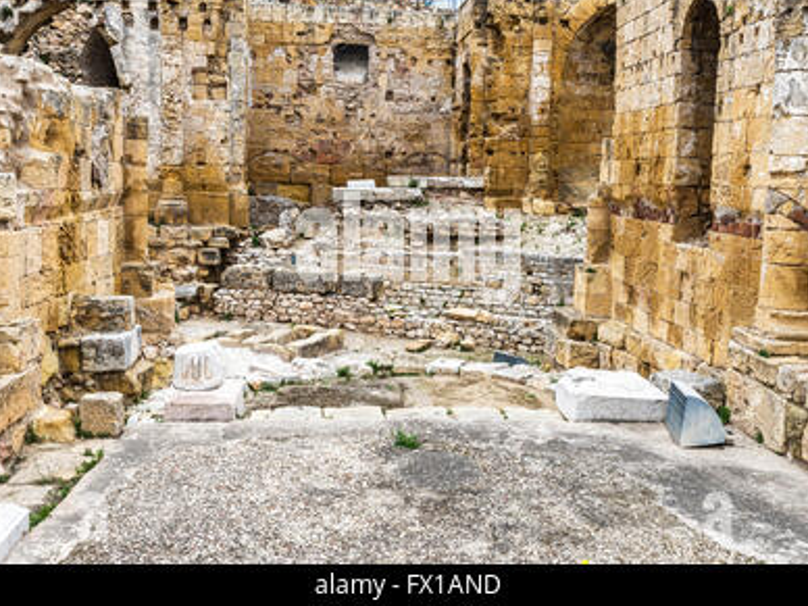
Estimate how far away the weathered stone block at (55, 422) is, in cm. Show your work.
Endpoints: (28, 425), (75, 425)
True size ≈ 31.7 cm
Apparent size = 75 − 28 = 47 px
Focal length ≈ 830 px
Depth = focal length × true size ÷ apparent size = 830 × 31.7 ÷ 47 = 559.8 cm
